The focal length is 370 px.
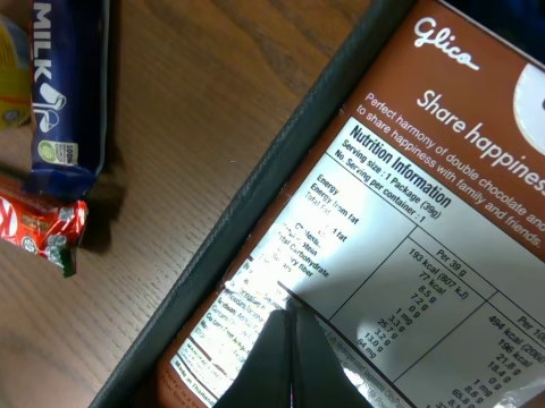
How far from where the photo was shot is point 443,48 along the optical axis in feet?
0.235

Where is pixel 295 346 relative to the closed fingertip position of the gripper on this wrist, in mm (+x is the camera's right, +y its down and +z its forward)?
(1, -6, -23)

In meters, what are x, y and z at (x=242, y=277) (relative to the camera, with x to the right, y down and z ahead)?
(-0.008, 0.019, 0.098)

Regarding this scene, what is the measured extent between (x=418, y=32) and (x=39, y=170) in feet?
0.563

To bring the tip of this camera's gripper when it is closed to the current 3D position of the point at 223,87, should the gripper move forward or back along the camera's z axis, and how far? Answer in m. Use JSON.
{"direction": "forward", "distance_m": 0.062}

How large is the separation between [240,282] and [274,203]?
0.93 inches

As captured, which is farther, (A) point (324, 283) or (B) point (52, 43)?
(B) point (52, 43)

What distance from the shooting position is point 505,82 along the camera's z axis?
0.069 metres

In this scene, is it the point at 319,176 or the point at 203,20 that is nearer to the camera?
the point at 319,176

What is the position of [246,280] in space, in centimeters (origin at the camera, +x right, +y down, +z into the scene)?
(-0.7, 2.0, 9.7)

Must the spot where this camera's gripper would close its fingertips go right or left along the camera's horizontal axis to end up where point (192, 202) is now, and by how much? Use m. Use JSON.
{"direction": "left", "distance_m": 0.039}

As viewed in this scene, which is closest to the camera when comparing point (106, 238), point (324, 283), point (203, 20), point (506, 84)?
point (506, 84)

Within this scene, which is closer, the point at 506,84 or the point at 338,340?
the point at 506,84

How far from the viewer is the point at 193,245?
0.562 ft

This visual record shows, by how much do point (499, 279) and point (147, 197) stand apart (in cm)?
14.8

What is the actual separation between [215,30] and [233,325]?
12.0 cm

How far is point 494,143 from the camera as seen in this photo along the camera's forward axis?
71 millimetres

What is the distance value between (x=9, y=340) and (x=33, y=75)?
0.156 m

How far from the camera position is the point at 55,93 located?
16.0cm

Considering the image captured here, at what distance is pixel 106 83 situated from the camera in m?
0.172

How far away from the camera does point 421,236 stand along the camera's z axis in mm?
79

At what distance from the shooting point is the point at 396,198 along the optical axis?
0.079m

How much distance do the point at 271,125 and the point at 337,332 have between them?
0.296 ft

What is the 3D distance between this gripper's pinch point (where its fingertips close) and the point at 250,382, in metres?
0.037

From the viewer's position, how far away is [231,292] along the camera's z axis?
0.100 meters

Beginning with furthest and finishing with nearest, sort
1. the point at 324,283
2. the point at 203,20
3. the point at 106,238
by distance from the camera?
the point at 106,238 → the point at 203,20 → the point at 324,283

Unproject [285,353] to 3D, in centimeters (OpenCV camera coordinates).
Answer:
(0.3, 2.8, 7.0)
